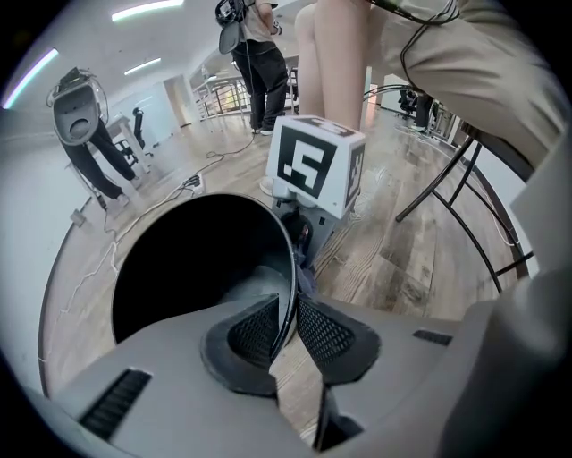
Where along the depth axis is the point at (365, 278), counting from the camera?
The point at (365, 278) lies at roughly 32.0cm from the camera.

Where along the depth axis is the point at (373, 128), counting from the camera?
The point at (373, 128) lies at roughly 119.3cm from the camera.

Where along the depth axis is the point at (182, 147), counting from the camera?
The point at (182, 147) lies at roughly 150.5cm from the camera.

